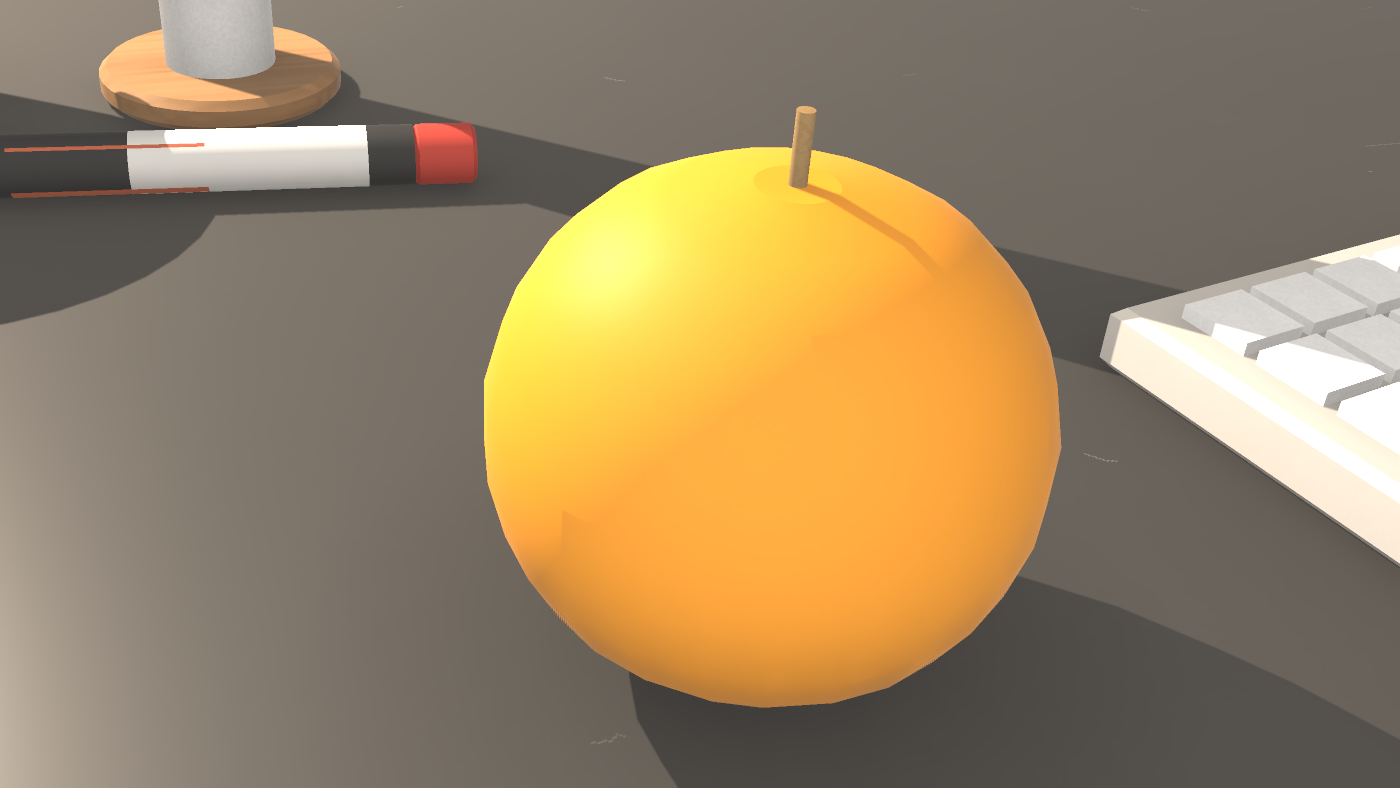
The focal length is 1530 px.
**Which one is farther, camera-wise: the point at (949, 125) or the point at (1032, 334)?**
point at (949, 125)

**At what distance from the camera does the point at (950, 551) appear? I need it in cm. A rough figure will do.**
19

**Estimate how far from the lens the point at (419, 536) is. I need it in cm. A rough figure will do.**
25

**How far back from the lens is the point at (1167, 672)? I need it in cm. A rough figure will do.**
23

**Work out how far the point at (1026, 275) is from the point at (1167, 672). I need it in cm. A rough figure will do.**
13

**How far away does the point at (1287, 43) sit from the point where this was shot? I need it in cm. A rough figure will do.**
49

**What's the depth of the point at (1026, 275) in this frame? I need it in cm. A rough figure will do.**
34

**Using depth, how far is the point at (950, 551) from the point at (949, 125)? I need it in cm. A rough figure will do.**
25

